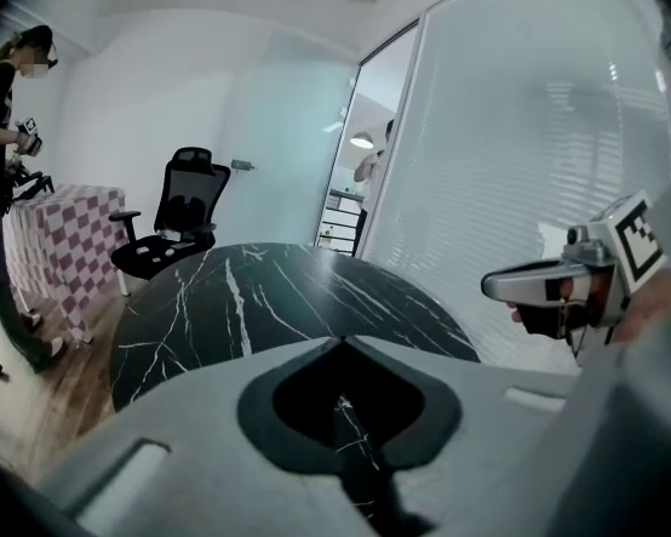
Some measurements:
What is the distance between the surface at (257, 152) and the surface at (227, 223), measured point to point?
Roughly 71.7 centimeters.
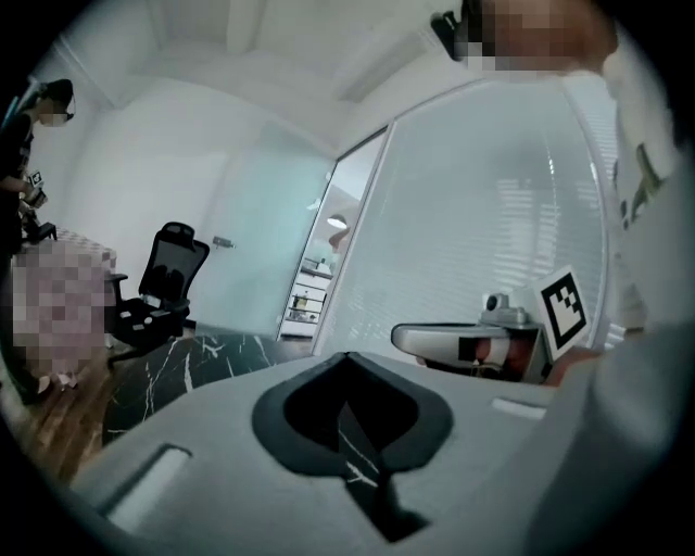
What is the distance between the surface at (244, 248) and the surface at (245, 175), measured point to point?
Roughly 75.6 centimeters.
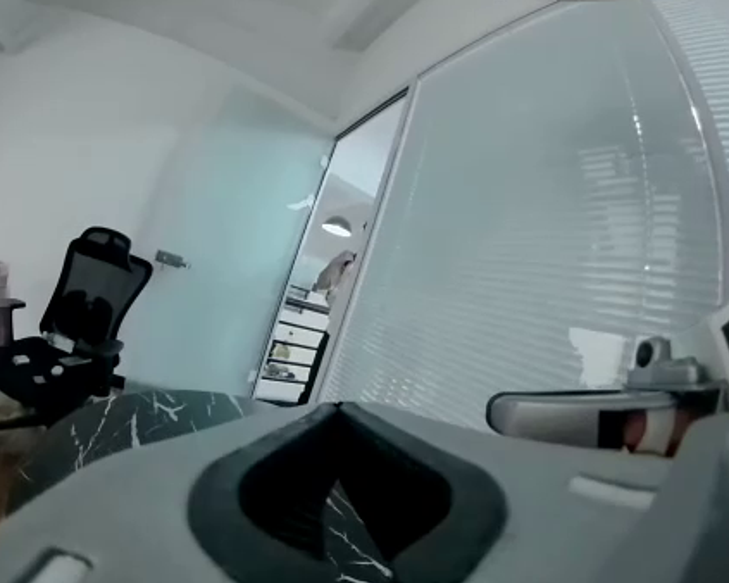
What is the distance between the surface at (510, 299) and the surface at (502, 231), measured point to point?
Roughly 19.3 centimeters.
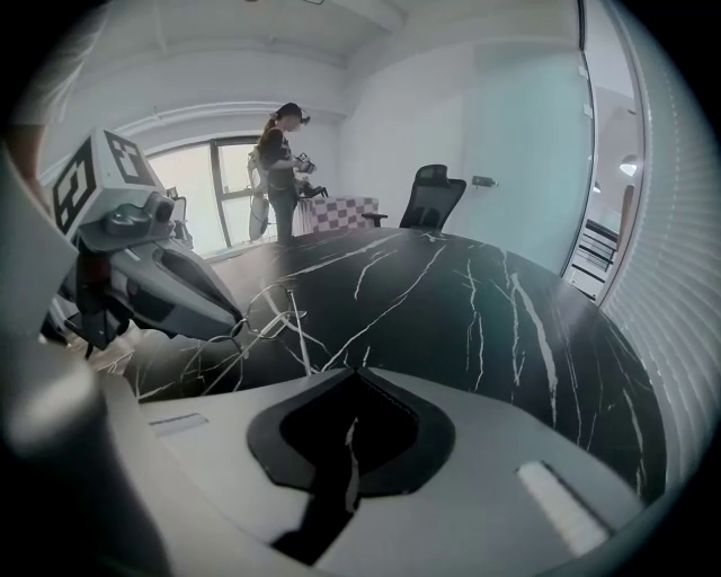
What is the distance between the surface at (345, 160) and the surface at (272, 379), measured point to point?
Roughly 321.5 centimeters.
